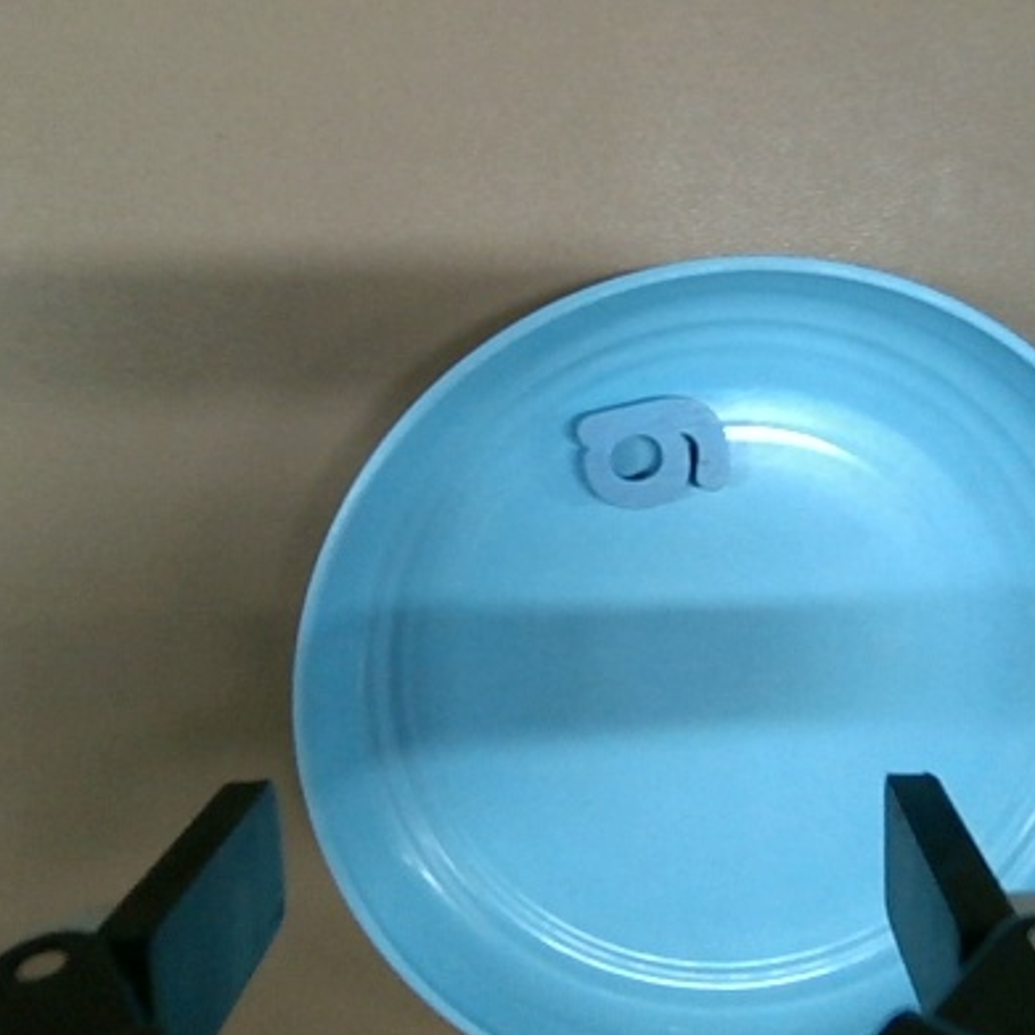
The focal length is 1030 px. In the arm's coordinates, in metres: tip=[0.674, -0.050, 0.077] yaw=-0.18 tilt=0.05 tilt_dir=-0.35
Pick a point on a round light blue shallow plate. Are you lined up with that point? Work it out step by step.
Round light blue shallow plate: at (602, 729)
Spot straight below the gripper: (586, 634)
Offset right in the image ≈ 0.003 m
Offset up in the image ≈ -0.024 m
Image right, in the arm's axes = (cos(yaw), sin(yaw)) = (cos(-0.18), sin(-0.18)) = (0.984, -0.179)
Image up, in the arm's axes = (-sin(yaw), cos(yaw)) = (0.179, 0.984)
Move = offset right × image right + offset up × image up = 0.003 × (0.984, -0.179) + (-0.024) × (0.179, 0.984) = (-0.001, -0.024) m
Target = tip + move = (0.674, -0.050) + (-0.001, -0.024) = (0.673, -0.074) m
Length of the move = √((-0.001)² + (-0.024)²) = 0.024 m
Lined up (within 0.02 m)? 0.024 ≥ 0.02, so no
